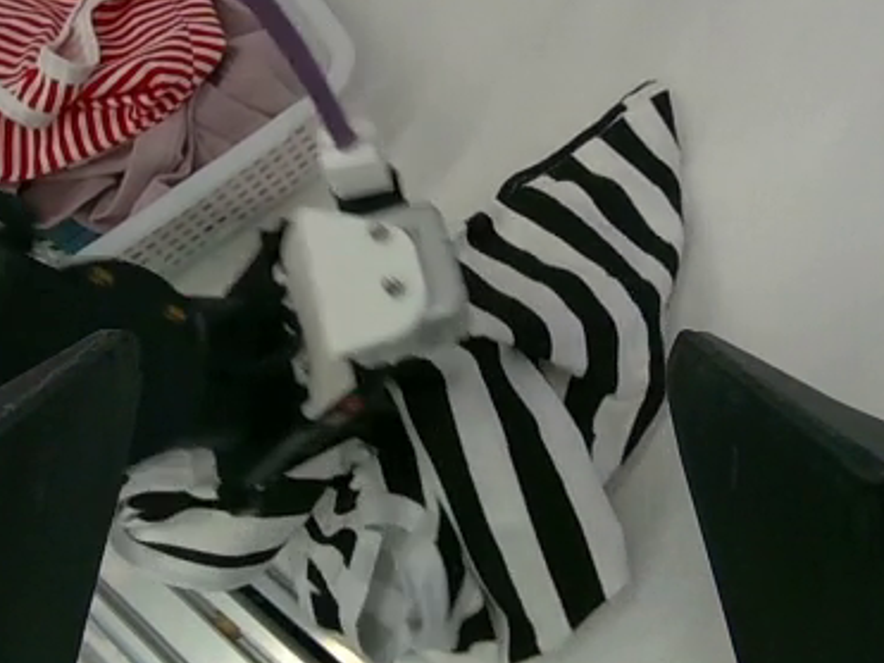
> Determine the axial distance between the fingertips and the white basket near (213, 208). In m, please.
0.288
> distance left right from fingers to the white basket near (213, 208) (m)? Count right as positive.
-0.116
